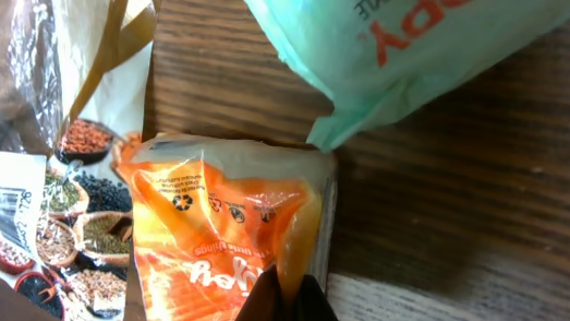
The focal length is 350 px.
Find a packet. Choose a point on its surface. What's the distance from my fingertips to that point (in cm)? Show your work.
Where the fingertips would meet: pixel (291, 292), depth: about 9.5 cm
Packet: pixel (233, 197), depth: about 8.0 cm
Forward = object depth - fingertip depth = 8.0 - 9.5 = -1.5 cm
Right of the fingertips: about -1.3 cm
Down from the fingertips: about -2.7 cm
Distance = sqrt(forward^2 + right^2 + down^2) = sqrt((-1.5)^2 + (-1.3)^2 + (-2.7)^2) = 3.4 cm
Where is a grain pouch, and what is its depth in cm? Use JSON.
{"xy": [51, 26], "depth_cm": 9.1}
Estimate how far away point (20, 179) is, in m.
0.102
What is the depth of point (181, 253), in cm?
9.0
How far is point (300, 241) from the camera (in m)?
0.080
